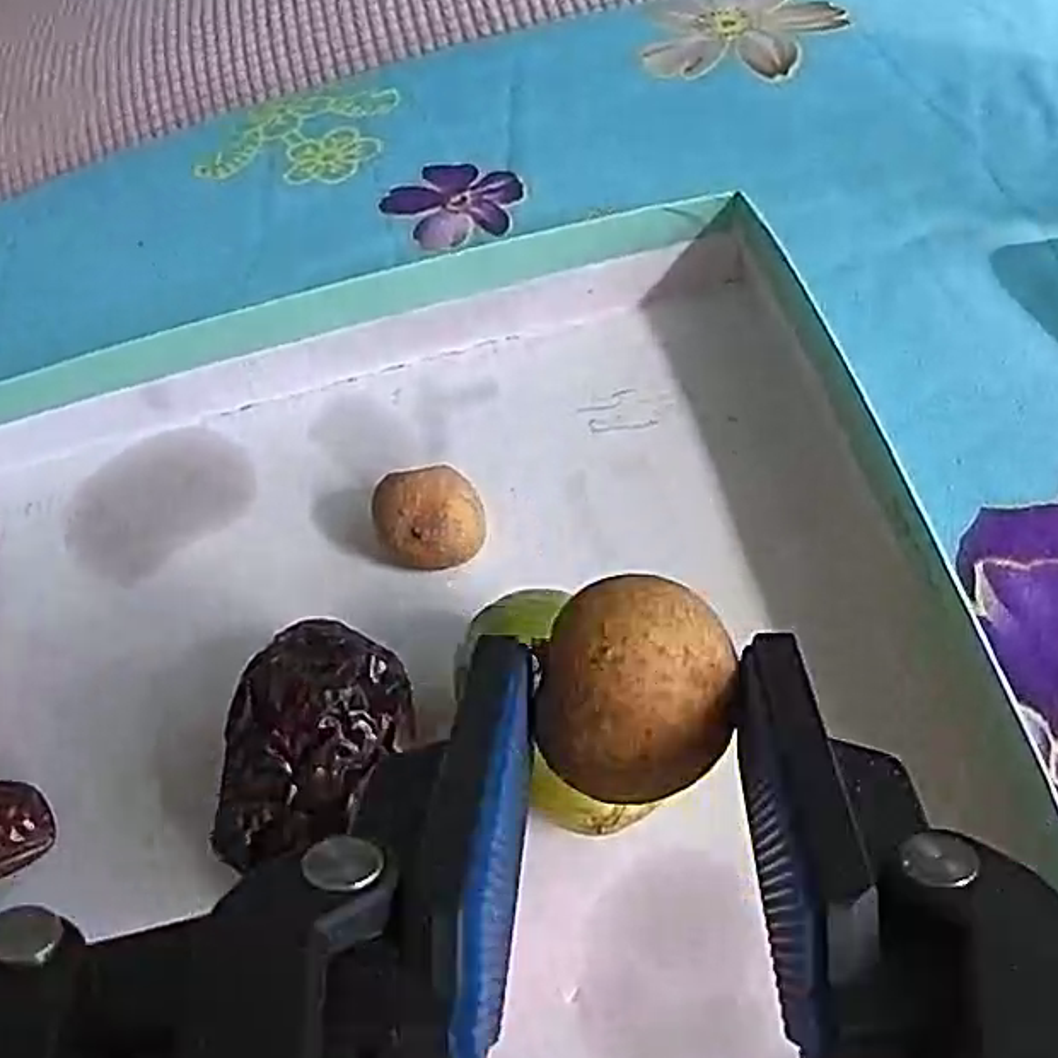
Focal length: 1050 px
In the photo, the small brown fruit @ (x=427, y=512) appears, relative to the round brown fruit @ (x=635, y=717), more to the left.
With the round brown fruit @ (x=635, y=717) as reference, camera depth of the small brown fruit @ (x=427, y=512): farther.
